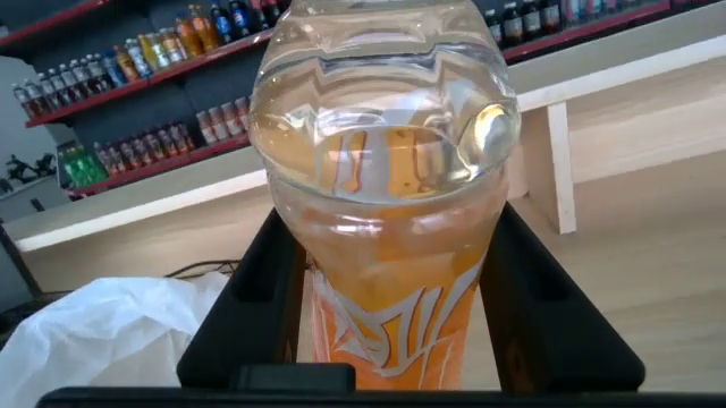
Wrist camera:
Operator: In terms of distance from the camera, does the surface at (216, 231) exceed the surface at (646, 39)?
a) Yes
b) No
Robot: a
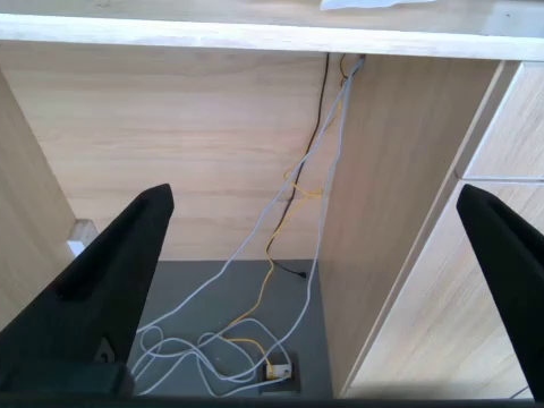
Operator: In terms of distance from the camera, does the surface at (215, 388) exceed the surface at (236, 60)?
a) No
b) Yes
Robot: b
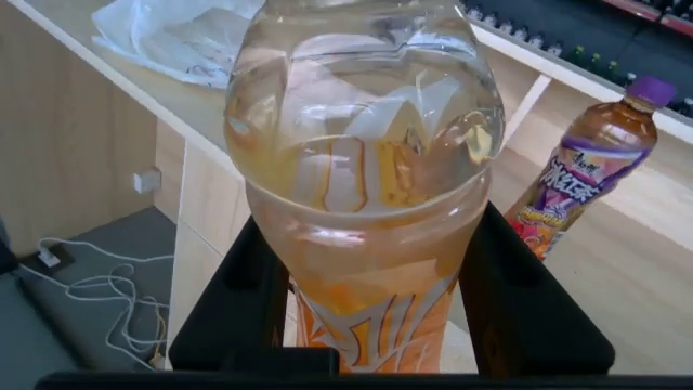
Operator: In terms of distance from the camera, does the surface at (118, 74) exceed the surface at (560, 74)?
a) No
b) Yes
Robot: a
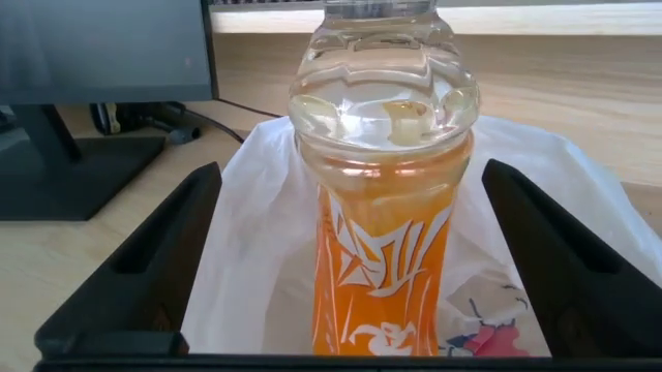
Operator: In terms of distance from the camera, does the surface at (615, 24) exceed the surface at (227, 217)?
a) Yes
b) No
Robot: a
